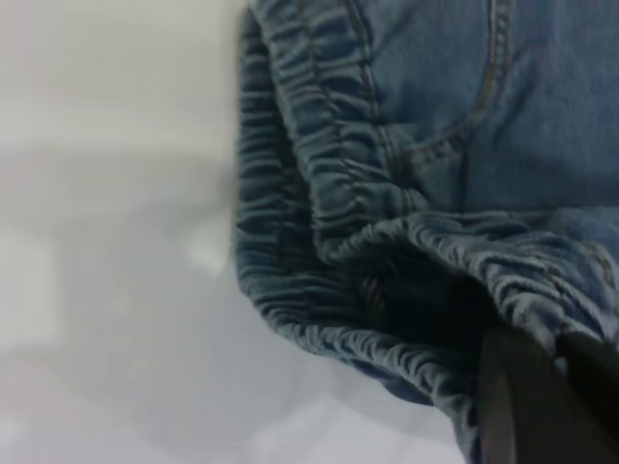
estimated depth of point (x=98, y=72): 22.6 cm
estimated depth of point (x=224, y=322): 24.6 cm
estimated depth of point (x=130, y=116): 23.2 cm
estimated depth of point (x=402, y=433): 27.0 cm
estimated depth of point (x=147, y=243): 23.1 cm
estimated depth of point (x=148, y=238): 23.1 cm
